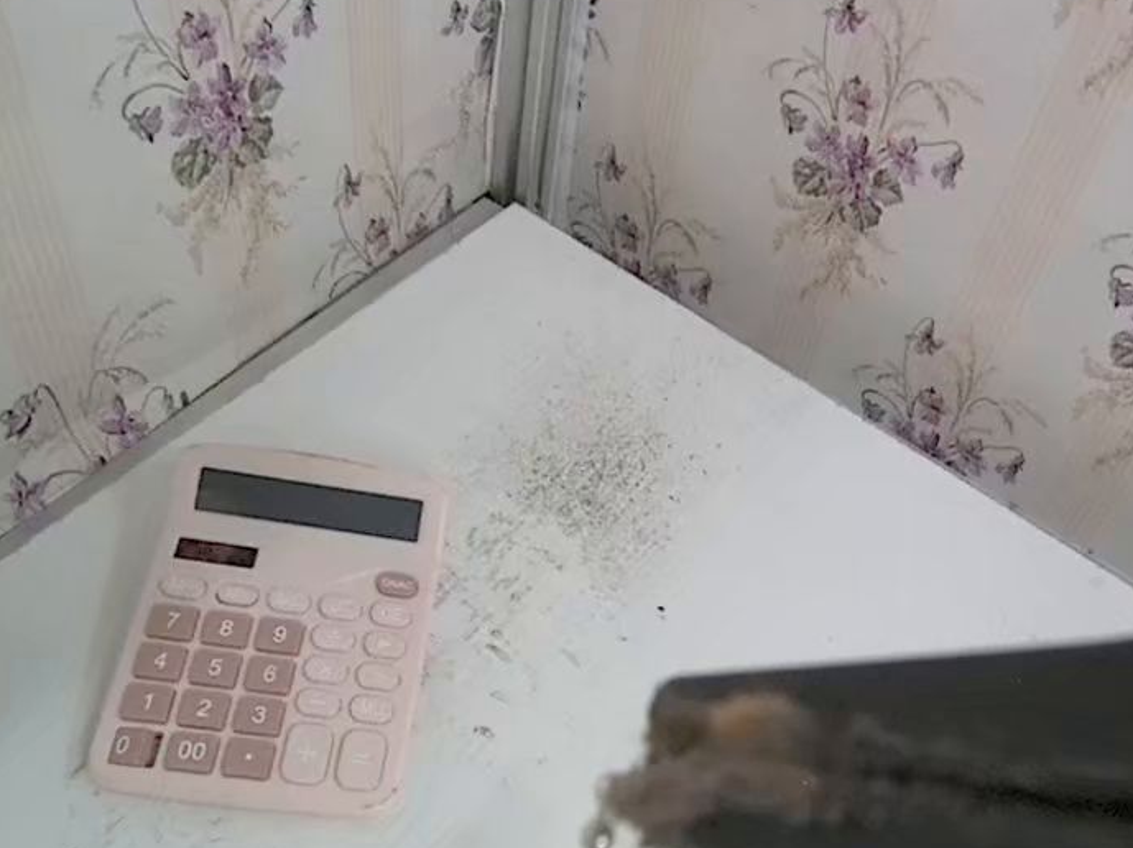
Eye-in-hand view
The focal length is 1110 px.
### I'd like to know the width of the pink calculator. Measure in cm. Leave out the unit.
11.8

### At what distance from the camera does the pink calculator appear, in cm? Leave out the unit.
45.1

